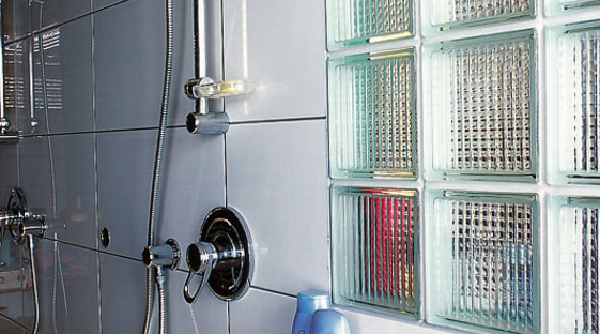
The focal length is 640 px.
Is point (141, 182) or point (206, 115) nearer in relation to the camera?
point (206, 115)

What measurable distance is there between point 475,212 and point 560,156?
15cm

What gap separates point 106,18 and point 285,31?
68 centimetres

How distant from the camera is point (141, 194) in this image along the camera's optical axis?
60.2 inches

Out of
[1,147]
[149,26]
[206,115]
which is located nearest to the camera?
[206,115]

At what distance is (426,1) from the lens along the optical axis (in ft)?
3.05

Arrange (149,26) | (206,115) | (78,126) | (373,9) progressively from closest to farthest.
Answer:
(373,9), (206,115), (149,26), (78,126)

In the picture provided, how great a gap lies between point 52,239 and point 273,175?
40.1 inches

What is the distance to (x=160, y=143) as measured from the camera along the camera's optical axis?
134cm

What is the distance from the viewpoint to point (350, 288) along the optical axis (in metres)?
1.06

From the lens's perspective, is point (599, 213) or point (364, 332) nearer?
point (599, 213)

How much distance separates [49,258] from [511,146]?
5.01ft

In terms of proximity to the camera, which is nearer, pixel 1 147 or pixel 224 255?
pixel 224 255

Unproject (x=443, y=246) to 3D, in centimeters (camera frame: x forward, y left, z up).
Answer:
(93, -21, -12)

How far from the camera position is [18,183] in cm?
206

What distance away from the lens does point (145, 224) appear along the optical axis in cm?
151

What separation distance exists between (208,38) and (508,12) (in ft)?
2.24

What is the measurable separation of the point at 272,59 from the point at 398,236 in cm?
41

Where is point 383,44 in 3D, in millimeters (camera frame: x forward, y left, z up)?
(989, -129, 190)

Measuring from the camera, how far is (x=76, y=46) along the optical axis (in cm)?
175

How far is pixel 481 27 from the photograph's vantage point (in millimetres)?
862

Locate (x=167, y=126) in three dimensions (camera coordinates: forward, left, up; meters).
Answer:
(1.47, 0.30, 0.09)

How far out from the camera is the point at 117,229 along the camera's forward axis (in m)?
1.61
